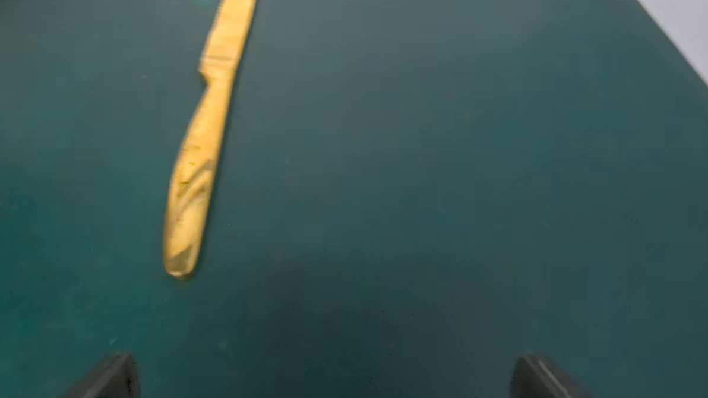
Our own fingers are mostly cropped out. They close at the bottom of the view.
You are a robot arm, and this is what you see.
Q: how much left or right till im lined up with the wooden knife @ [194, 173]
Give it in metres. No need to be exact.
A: left 0.06 m
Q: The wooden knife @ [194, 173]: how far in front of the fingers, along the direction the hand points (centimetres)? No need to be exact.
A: 10 cm
